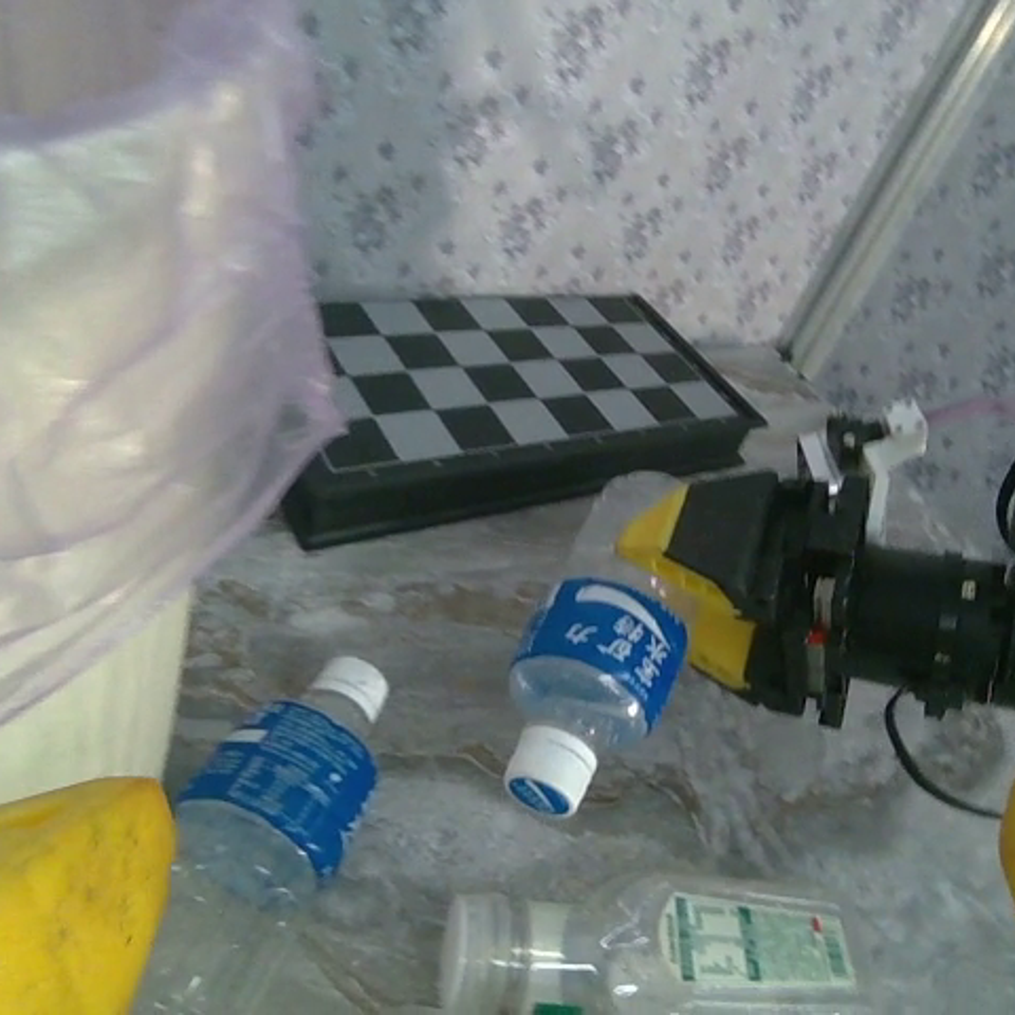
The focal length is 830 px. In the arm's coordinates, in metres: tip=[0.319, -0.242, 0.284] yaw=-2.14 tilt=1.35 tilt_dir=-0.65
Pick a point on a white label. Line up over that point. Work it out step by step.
White label: at (675, 942)
Going straight down, the gripper lands: below the image
Offset right in the image ~ 0.108 m
Offset up in the image ~ 0.085 m
Image right, in the arm's axes = (cos(yaw), sin(yaw)) = (cos(-2.14), sin(-2.14)) = (-0.539, -0.842)
Image up, in the arm's axes = (-sin(yaw), cos(yaw)) = (0.842, -0.539)
Move = offset right * image right + offset up * image up = 0.108 * (-0.539, -0.842) + 0.085 * (0.842, -0.539) = (0.013, -0.137) m
New position = tip + move = (0.319, -0.242) + (0.013, -0.137) = (0.332, -0.379) m
Distance to move = sqrt(0.013**2 + (-0.137)**2) = 0.138 m
Lined up to begin with (within 0.02 m)? 0.138 >= 0.02, so no
